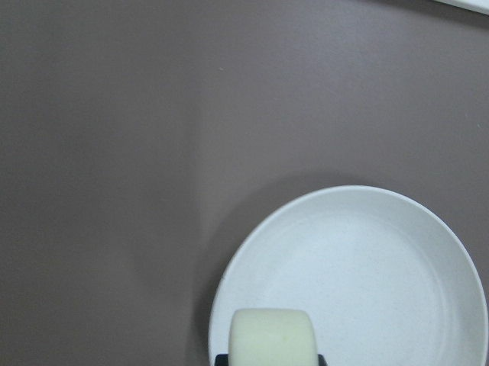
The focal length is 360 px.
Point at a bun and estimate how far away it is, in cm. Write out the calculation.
Pixel: (273, 335)
Endpoints: (229, 337), (314, 337)
Apparent span = 314 - 229 = 85 px
Physical span ≈ 3.3 cm
Distance = focal length * physical span / apparent span = 360 * 3.3 / 85 = 14.0 cm
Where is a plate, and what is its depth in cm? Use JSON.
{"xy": [367, 267], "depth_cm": 26.8}
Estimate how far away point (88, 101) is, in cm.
25.7
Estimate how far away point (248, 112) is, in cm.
27.2
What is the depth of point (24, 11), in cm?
25.8
